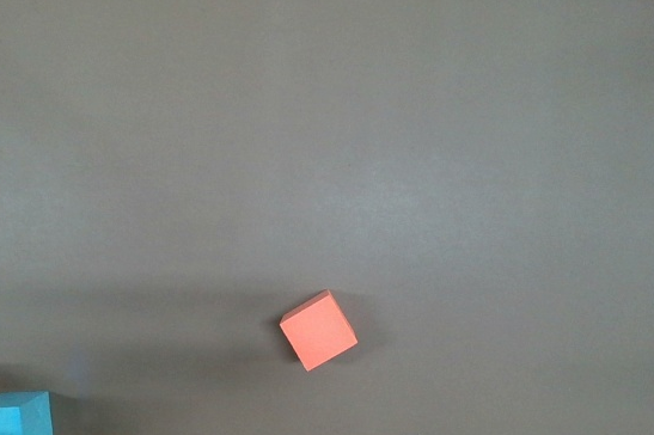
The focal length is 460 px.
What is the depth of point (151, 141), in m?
0.54
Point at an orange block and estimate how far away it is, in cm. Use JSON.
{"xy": [318, 331], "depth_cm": 48.6}
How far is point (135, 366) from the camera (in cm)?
55.6
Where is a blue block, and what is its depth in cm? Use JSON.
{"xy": [10, 424], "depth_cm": 50.4}
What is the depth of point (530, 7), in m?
0.51
